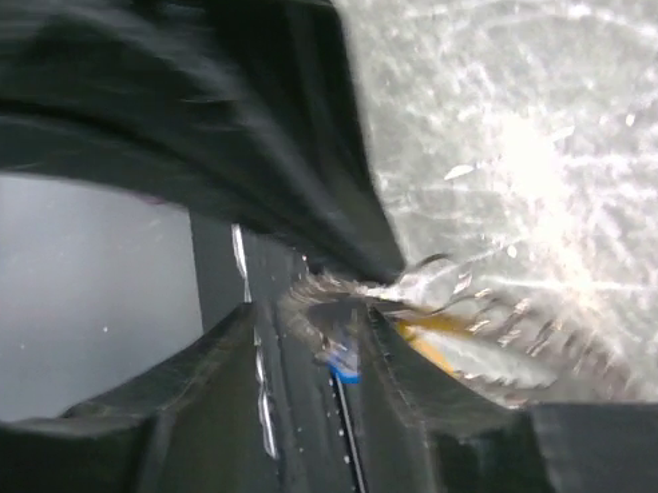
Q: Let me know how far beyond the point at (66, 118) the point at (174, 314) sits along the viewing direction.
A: about 42.9 centimeters
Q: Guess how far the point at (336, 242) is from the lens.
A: about 13.8 centimeters
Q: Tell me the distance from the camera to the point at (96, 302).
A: about 56.6 centimeters
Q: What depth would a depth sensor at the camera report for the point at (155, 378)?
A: about 9.2 centimeters
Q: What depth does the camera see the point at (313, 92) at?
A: about 13.0 centimeters
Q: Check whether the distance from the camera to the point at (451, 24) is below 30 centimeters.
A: no
